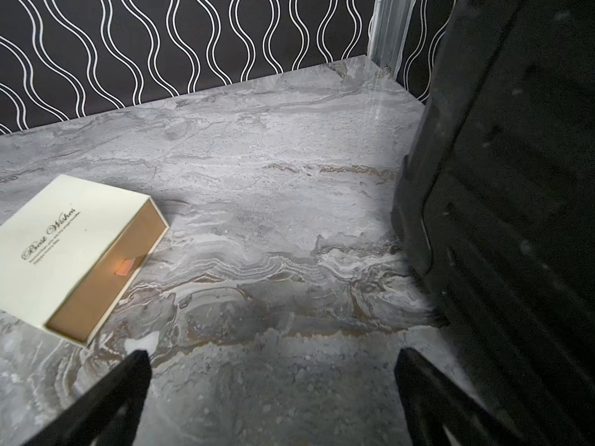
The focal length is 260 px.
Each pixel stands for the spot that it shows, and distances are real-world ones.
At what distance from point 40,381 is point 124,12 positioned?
14.38 inches

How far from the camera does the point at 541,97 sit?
0.07 meters

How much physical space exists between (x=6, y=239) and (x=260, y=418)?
19.9cm

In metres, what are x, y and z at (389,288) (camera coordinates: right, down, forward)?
(0.058, 0.039, 0.170)

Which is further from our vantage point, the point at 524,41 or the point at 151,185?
the point at 151,185

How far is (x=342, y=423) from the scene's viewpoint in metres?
0.13

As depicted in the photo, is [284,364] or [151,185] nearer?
[284,364]

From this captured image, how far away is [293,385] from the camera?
13.9 cm

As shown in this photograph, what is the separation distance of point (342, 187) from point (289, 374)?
5.65 inches

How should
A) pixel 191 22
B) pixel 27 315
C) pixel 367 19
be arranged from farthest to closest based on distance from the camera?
1. pixel 367 19
2. pixel 191 22
3. pixel 27 315

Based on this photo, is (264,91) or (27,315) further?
(264,91)

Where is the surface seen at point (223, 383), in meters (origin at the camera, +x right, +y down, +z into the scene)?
(-0.041, 0.083, 0.139)

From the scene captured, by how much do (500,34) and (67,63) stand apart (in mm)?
441

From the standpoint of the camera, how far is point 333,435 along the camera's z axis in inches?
5.00

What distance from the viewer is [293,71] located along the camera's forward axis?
1.229ft

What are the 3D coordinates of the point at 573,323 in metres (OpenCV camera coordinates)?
(0.077, 0.026, 0.080)

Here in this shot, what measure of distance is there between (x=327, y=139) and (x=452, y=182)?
18.1 cm

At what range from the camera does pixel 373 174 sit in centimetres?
23.5

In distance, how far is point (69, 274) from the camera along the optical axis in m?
0.14

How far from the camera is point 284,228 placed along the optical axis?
202 millimetres

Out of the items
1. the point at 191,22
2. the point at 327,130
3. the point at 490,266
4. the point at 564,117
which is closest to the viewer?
the point at 564,117

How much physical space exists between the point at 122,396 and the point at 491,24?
0.14m

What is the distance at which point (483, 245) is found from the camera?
0.333ft
